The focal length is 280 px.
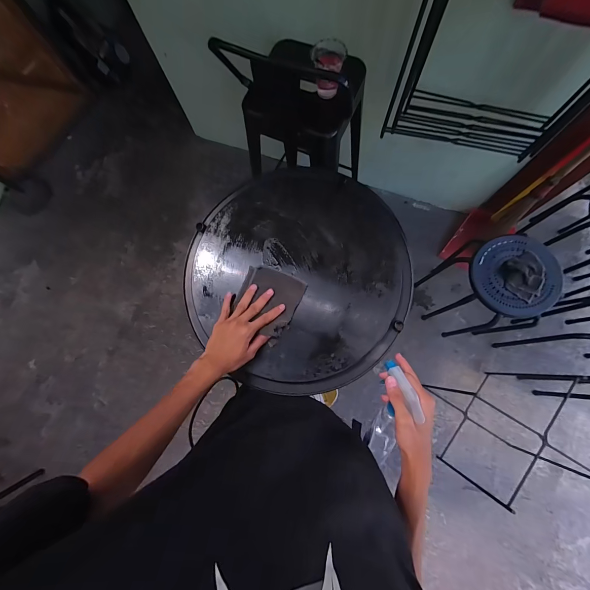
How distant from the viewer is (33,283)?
5.088 feet

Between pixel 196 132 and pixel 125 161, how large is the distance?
53.8 centimetres

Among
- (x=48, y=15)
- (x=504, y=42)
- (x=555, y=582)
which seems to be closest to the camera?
(x=504, y=42)

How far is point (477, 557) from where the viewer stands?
3.790 feet

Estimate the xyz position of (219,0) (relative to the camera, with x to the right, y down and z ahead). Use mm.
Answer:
(-259, -1006, 969)

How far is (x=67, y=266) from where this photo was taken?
1.591m

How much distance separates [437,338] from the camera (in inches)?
54.92

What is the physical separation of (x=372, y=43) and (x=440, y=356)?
1.314m

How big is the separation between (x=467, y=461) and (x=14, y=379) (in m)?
2.218

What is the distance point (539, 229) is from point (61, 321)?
105.17 inches

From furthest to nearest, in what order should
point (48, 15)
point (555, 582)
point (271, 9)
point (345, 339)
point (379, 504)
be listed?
point (48, 15)
point (555, 582)
point (271, 9)
point (345, 339)
point (379, 504)

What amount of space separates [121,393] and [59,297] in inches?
25.25

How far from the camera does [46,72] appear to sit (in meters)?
1.429

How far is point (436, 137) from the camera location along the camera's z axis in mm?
920

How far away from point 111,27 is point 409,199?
6.372ft

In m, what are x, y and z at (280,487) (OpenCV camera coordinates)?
(-0.013, 0.164, 0.242)

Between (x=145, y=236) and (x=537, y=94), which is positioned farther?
(x=145, y=236)

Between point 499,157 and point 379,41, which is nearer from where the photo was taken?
point 379,41

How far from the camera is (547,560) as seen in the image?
1124 millimetres

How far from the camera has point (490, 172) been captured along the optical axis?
1.263 metres

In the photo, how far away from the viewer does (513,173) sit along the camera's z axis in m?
1.201

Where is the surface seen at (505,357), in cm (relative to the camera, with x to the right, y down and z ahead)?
(98.7, 29.4, 133.2)

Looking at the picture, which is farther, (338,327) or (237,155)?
(237,155)
